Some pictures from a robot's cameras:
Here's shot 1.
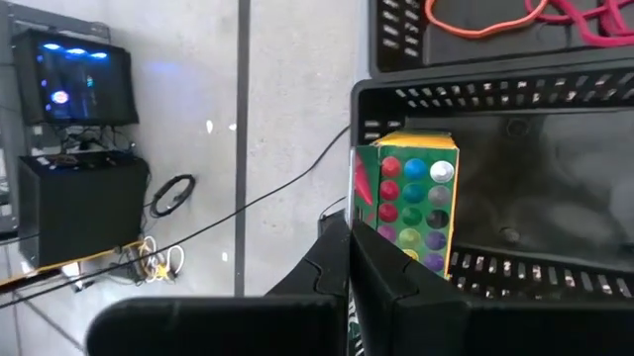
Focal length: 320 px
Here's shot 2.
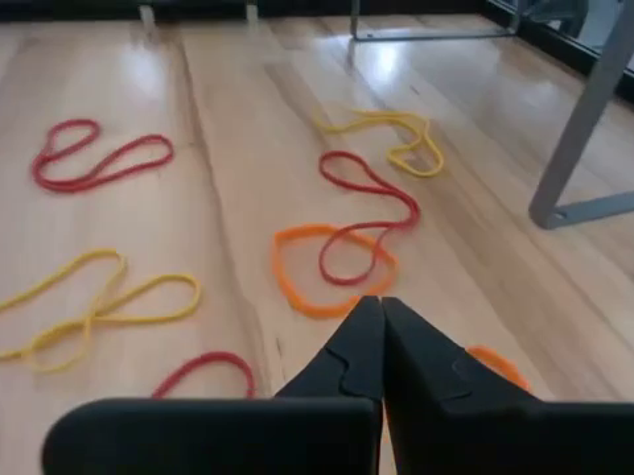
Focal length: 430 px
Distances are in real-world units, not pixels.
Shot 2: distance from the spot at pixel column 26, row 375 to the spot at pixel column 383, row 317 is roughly 5.9 inches
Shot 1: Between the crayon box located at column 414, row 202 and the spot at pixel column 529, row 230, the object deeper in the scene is the spot at pixel column 529, row 230.
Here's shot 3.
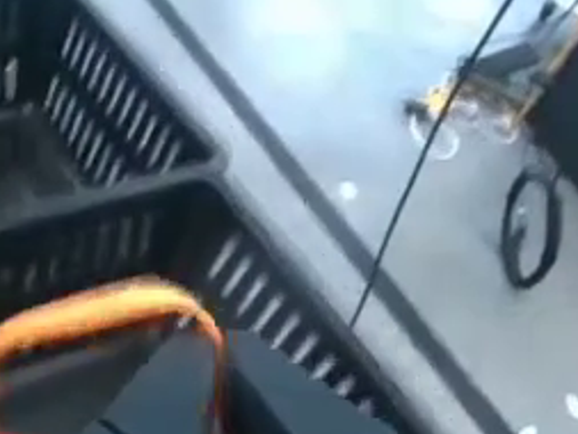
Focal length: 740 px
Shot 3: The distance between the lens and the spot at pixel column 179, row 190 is 7.9 inches.
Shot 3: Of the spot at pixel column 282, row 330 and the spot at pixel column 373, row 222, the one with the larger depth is the spot at pixel column 373, row 222.
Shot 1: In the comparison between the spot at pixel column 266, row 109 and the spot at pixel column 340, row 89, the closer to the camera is the spot at pixel column 340, row 89.
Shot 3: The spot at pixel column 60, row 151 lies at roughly 10.6 inches from the camera.
